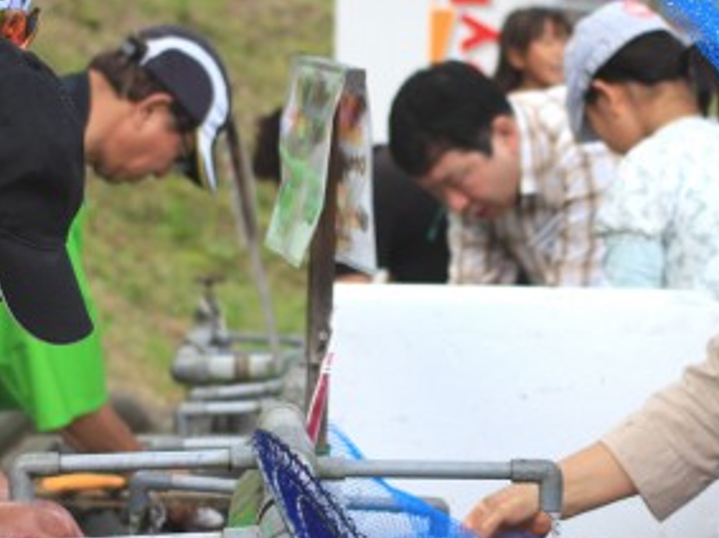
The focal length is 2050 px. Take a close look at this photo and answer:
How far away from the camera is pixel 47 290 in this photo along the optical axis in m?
2.69

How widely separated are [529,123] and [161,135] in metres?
1.62

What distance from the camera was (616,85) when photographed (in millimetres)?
5783

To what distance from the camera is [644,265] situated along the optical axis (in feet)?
16.9

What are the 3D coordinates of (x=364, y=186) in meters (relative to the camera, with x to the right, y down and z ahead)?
(0.01, -0.17, 4.11)

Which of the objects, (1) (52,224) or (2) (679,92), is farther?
(2) (679,92)

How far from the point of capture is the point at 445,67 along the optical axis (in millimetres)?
6116

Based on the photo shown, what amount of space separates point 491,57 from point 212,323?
4.45 meters

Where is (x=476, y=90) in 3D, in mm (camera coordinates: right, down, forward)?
(346, -531, 6096)

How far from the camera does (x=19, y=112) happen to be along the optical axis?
8.59 feet

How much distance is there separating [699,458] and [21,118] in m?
1.69

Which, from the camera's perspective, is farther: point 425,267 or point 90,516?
point 425,267

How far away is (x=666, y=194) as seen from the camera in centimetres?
509

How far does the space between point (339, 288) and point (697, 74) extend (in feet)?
6.09

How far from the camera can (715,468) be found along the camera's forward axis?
3.83 m

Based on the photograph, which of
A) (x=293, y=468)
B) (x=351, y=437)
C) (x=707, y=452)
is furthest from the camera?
(x=351, y=437)

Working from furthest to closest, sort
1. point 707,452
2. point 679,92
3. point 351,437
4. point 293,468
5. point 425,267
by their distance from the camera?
point 425,267 → point 679,92 → point 351,437 → point 707,452 → point 293,468

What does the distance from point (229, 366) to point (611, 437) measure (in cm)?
238

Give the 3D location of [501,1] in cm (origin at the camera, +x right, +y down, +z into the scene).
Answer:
(78, -147, 1127)

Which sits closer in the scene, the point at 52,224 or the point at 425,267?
the point at 52,224

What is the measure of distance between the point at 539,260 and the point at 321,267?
264 cm

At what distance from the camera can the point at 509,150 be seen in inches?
245

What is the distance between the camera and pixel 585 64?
5.83 m
